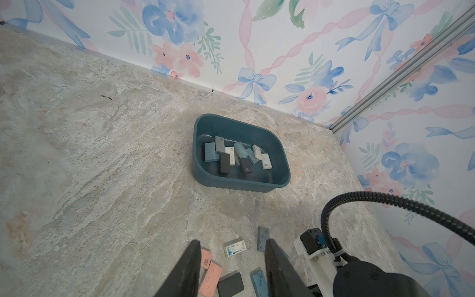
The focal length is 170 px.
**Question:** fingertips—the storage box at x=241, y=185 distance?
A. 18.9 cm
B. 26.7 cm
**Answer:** B

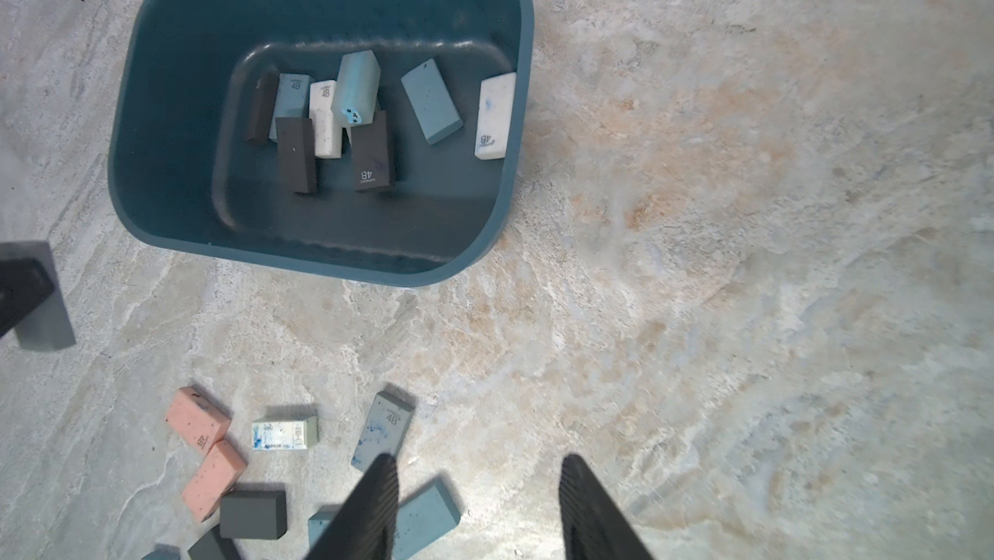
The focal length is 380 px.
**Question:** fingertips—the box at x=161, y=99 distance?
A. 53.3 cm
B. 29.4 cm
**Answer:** B

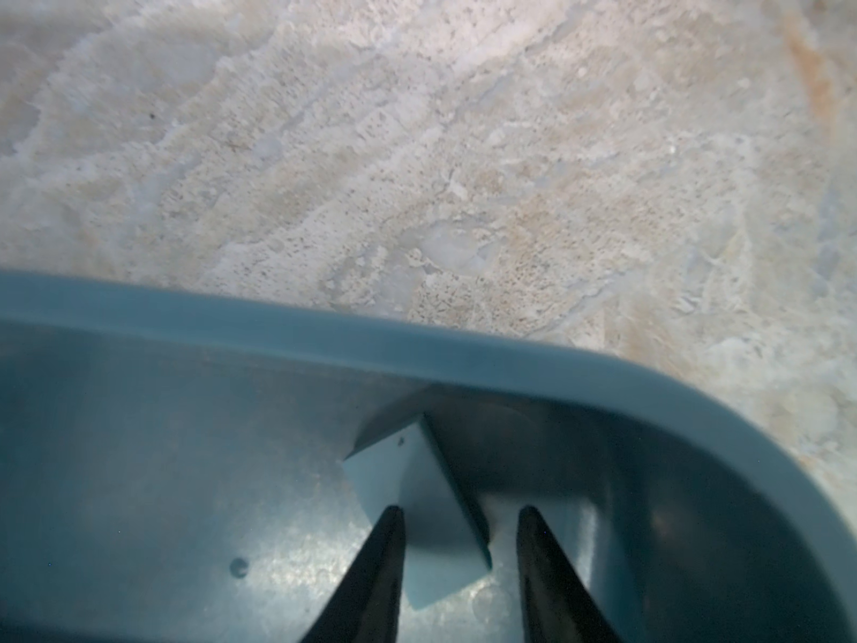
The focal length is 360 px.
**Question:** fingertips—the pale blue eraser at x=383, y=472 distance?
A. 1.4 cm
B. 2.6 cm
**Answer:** B

